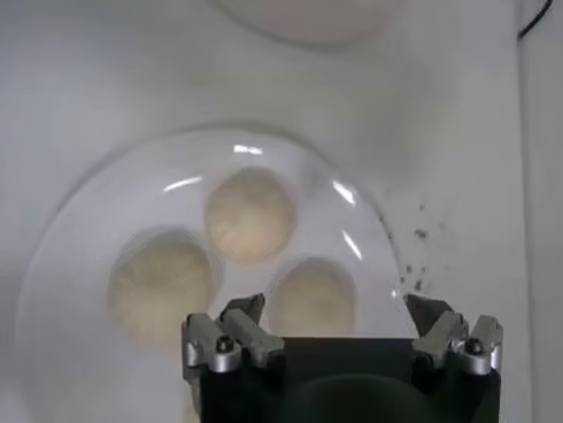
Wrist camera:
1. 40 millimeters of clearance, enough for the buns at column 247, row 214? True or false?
False.
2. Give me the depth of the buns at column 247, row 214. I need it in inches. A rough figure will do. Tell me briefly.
From the lens, the buns at column 247, row 214 is about 14 inches away.
